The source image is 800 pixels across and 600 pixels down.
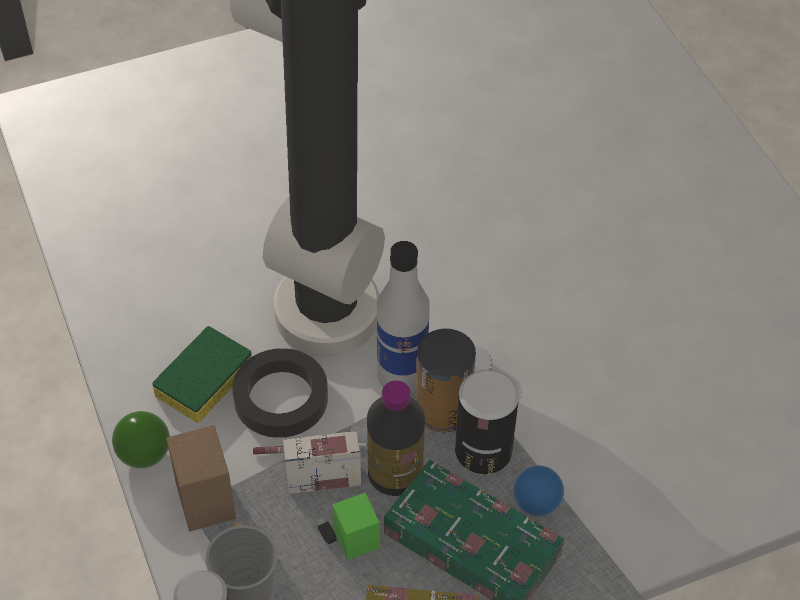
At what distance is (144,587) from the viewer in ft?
7.93

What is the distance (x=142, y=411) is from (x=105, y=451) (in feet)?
2.96

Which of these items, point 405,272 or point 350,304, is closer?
point 405,272

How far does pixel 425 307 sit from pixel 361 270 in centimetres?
10.2

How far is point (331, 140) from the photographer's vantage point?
5.177ft

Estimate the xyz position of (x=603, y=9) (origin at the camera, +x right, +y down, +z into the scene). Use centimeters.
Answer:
(30.2, -43.0, 222.2)

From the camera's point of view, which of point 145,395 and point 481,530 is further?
point 145,395

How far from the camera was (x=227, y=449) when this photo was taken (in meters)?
1.74

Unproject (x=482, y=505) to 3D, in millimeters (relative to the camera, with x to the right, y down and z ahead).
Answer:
(91, 226, 1651)

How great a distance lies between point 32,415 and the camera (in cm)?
262.0

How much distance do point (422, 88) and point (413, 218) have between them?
0.24 meters

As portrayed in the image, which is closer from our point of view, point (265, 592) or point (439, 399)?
point (265, 592)

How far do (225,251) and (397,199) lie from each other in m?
0.24

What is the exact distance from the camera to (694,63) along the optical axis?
2.15 metres

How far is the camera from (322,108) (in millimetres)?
1541

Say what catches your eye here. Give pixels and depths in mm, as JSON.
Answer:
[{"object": "plug", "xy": [326, 531], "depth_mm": 1665}, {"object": "box", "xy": [201, 477], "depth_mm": 1601}]

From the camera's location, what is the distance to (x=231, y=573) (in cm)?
160.4

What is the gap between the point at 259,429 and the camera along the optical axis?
1.75m
